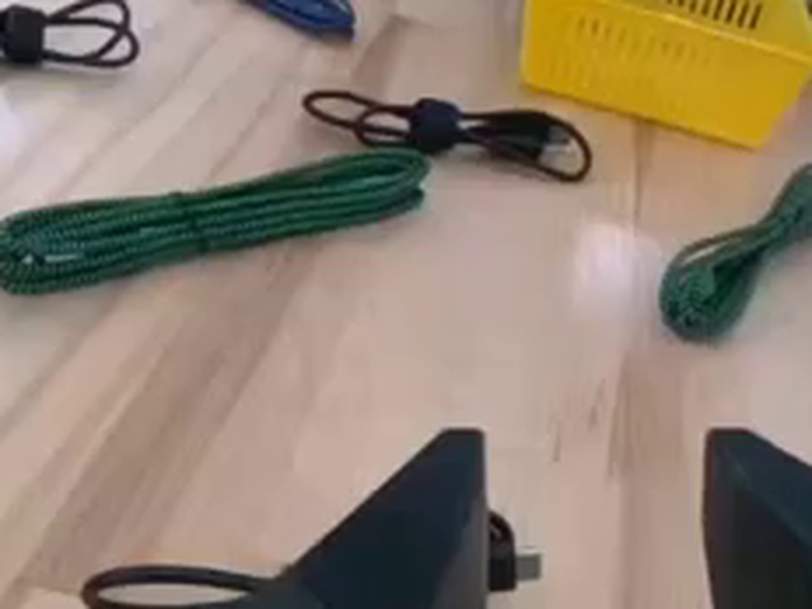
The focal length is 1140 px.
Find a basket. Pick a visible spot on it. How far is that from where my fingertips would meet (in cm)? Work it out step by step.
Where the fingertips would meet: at (604, 488), depth: about 11.0 cm
Basket: at (673, 40), depth: about 54.1 cm
Forward = object depth - fingertip depth = 54.1 - 11.0 = 43.1 cm
Right of the fingertips: about 7.3 cm
Down from the fingertips: about -13.8 cm
Straight-line distance = sqrt(forward^2 + right^2 + down^2) = sqrt(43.1^2 + 7.3^2 + (-13.8)^2) = 45.8 cm
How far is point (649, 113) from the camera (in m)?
0.57
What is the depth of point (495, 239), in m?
0.43
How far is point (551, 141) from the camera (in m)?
0.51
